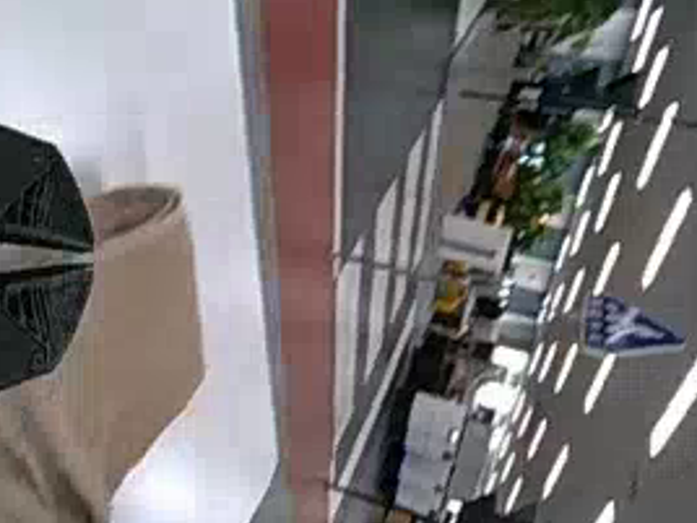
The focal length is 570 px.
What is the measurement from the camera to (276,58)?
231.3 centimetres

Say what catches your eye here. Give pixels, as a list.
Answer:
- towel [146,326]

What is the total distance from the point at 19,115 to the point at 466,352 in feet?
32.829

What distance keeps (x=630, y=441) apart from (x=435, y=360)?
3.734 metres

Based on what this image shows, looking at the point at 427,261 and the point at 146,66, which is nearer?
the point at 146,66

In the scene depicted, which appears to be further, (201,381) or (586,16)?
(586,16)

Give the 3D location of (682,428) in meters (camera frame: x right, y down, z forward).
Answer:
(2.718, 1.369, 4.956)

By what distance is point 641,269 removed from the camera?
7.584 meters

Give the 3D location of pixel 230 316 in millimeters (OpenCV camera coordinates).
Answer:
(-125, 58, 584)

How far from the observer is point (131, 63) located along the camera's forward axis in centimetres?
35.2

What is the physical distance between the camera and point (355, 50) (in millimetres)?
3271

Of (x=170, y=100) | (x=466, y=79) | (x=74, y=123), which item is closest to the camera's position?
(x=74, y=123)

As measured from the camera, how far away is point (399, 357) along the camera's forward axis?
787.0 centimetres

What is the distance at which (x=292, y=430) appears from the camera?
3.858 m

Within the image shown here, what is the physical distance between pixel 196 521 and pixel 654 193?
27.774 feet

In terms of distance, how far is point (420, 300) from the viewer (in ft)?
27.029

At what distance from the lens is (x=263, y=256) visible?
2678 millimetres

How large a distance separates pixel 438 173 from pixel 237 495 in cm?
679.8
